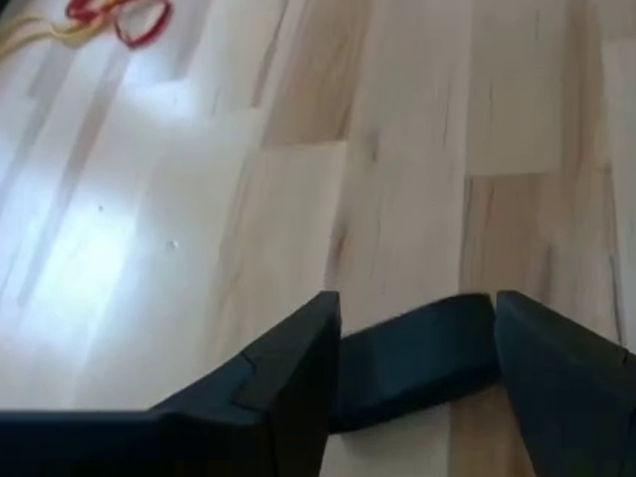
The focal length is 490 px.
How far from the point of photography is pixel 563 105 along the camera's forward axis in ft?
0.48

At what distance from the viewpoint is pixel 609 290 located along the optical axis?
120 mm

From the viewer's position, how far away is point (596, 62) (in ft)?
0.49

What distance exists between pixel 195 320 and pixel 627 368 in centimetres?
14.0

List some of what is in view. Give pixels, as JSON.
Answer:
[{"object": "small black rubber band", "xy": [407, 369]}]

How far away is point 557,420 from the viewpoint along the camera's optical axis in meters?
0.07

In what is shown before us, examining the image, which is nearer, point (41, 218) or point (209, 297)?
point (209, 297)

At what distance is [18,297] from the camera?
0.22m

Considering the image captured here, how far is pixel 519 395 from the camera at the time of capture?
0.09 m

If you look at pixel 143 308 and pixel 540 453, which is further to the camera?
pixel 143 308

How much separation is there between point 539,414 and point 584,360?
0.71 inches

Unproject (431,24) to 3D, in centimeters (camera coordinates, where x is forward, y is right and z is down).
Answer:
(18.5, 4.5, -8.4)

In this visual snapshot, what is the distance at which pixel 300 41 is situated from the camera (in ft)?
0.70

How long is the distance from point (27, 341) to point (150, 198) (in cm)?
7.2

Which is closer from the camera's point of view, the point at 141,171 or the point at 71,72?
the point at 141,171

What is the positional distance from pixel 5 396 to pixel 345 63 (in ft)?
0.60

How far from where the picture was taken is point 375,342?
12.7cm

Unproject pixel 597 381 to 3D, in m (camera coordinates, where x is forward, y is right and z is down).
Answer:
(0.063, 0.038, 0.020)
